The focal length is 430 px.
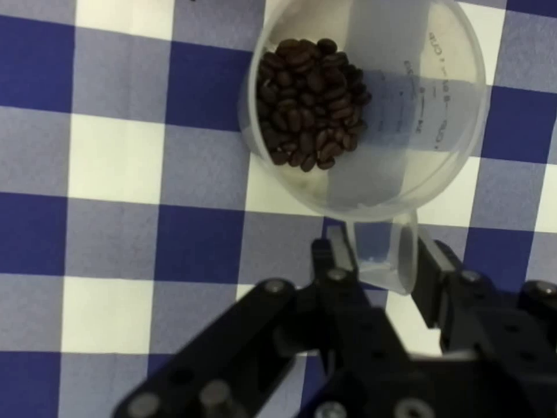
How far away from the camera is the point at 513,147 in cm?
24.1

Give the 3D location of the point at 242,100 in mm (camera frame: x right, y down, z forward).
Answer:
(-17, -52, 202)

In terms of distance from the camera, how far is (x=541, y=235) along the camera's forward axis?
251 mm

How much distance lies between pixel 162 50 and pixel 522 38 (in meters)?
0.20

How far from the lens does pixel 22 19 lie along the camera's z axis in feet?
0.67

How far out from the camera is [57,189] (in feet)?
0.71

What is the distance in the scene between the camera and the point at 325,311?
11.2 cm

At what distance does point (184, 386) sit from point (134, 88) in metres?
0.17

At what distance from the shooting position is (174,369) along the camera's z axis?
3.61 inches

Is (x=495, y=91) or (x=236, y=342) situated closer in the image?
(x=236, y=342)

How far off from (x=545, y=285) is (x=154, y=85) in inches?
7.35

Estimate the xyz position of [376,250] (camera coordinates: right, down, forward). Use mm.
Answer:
(38, 16, 165)

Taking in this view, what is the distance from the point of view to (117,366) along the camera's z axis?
233 millimetres

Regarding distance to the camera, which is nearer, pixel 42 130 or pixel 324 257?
pixel 324 257

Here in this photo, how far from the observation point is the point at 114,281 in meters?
0.23

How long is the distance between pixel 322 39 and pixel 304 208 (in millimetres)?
87

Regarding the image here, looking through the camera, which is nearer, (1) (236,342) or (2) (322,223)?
(1) (236,342)

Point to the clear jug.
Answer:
[418, 180]
